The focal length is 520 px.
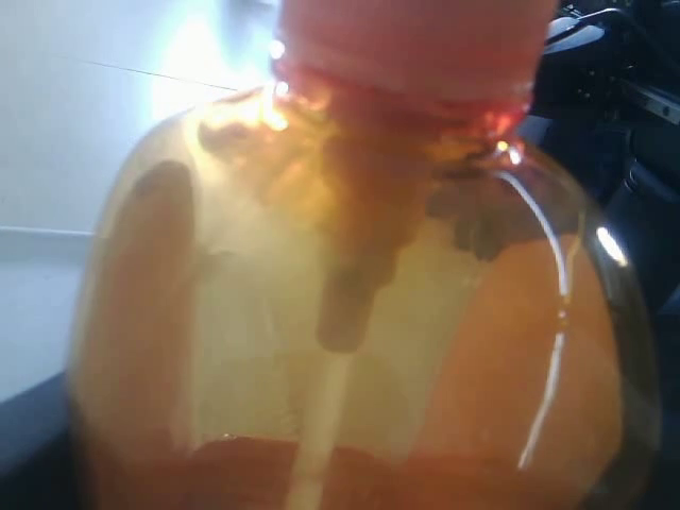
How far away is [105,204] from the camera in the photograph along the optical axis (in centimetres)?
39.1

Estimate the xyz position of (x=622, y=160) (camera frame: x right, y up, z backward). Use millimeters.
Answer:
(208, 52, -387)

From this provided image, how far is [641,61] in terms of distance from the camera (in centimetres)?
27.5

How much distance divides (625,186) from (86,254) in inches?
14.74

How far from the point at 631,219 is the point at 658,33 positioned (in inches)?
5.62

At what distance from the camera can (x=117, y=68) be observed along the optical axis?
594mm

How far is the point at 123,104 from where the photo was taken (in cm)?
52.7

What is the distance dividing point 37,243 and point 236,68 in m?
0.407

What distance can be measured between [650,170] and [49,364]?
39.1 centimetres

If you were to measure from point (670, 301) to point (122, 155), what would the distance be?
1.467 feet

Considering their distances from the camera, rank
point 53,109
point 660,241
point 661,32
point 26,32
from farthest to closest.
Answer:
1. point 26,32
2. point 53,109
3. point 660,241
4. point 661,32

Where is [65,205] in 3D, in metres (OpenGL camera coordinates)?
(-0.196, 0.019, -0.380)

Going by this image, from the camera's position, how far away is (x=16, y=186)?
385mm

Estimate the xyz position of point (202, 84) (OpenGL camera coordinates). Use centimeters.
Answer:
(-15.8, 17.2, -61.3)

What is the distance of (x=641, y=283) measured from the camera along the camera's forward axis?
382 mm

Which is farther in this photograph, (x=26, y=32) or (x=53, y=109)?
(x=26, y=32)

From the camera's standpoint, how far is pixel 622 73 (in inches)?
11.07

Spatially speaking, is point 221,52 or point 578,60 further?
point 221,52

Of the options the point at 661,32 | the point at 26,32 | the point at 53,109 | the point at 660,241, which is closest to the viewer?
the point at 661,32

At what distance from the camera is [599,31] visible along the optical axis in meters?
0.277

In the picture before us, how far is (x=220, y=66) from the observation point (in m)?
0.674

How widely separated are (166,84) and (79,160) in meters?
0.194

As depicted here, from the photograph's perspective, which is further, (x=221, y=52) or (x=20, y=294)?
(x=221, y=52)
